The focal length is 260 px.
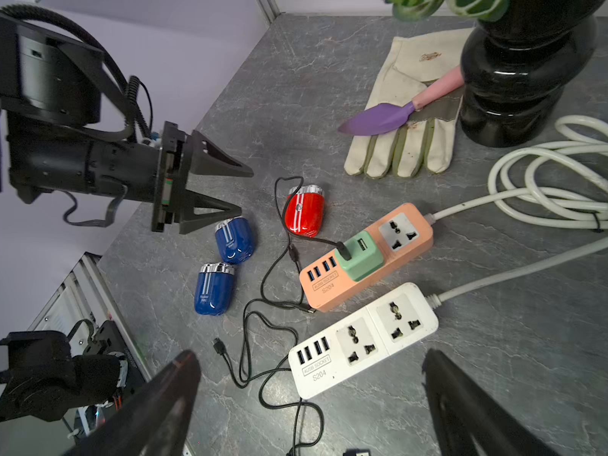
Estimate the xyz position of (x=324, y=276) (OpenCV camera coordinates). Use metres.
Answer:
(0.025, 0.054, 0.305)

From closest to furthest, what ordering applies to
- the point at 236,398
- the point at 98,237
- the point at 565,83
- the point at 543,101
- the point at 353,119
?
the point at 565,83
the point at 543,101
the point at 236,398
the point at 353,119
the point at 98,237

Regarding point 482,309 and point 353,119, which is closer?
point 482,309

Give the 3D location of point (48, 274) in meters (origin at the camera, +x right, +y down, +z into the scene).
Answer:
(-0.558, 0.094, 0.569)

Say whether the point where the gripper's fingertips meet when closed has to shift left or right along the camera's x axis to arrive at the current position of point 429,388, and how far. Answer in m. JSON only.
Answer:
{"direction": "right", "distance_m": 0.043}

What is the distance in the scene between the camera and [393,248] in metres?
0.284

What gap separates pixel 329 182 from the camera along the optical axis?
0.390 meters

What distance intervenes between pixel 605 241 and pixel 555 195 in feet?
0.223

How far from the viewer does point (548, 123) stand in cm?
29.1

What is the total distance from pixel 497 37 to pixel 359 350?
0.298 m

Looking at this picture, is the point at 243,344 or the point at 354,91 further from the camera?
the point at 354,91

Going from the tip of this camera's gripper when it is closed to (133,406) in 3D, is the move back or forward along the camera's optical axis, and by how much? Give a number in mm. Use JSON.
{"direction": "back", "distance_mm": 21}

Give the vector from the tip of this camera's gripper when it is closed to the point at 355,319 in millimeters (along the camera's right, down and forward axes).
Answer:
(53, 42, 178)

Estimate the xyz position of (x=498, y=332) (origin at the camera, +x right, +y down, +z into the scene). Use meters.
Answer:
(0.188, 0.094, 0.246)

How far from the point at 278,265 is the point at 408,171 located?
214mm

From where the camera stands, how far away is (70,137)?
0.679 feet

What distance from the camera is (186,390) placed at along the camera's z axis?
0.304 ft

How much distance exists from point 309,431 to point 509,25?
1.313 feet

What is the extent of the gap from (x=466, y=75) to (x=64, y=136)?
0.373 m

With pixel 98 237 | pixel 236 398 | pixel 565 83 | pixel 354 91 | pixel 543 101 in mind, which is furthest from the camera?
pixel 98 237

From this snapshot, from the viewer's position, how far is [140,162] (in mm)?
237

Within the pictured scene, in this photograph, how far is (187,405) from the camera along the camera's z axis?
3.71 inches

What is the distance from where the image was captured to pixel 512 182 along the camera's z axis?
0.287 metres

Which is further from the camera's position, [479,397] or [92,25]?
[92,25]

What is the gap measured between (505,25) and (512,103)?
85 mm

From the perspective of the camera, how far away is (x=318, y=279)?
12.11 inches

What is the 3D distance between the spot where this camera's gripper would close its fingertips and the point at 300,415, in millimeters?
246
